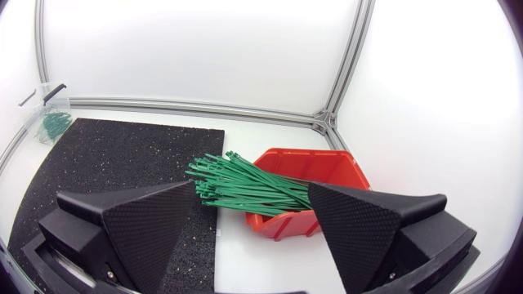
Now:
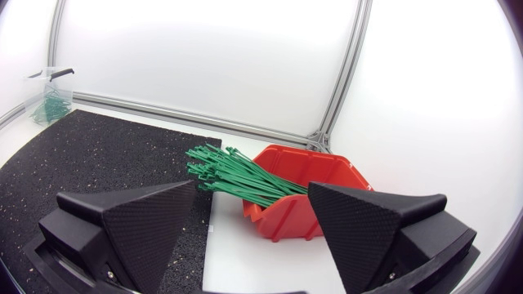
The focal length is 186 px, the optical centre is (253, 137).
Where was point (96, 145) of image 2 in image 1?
[102, 159]
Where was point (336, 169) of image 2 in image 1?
[338, 165]
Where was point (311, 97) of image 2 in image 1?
[316, 75]
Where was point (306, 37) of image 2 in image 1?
[306, 12]
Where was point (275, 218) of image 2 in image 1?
[275, 227]
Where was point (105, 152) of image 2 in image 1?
[112, 165]
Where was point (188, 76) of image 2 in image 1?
[182, 66]
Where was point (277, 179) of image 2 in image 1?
[279, 179]
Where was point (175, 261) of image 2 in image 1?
[189, 269]
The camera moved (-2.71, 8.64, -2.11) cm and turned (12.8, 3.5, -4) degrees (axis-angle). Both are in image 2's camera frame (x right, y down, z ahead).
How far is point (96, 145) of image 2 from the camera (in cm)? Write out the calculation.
Match in image 1: (102, 159)
Lens distortion: too large to triangulate
Estimated depth ≈ 35.0 cm
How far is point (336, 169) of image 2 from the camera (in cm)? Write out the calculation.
Match in image 1: (338, 165)
Lens distortion: too large to triangulate
Estimated depth ≈ 40.5 cm
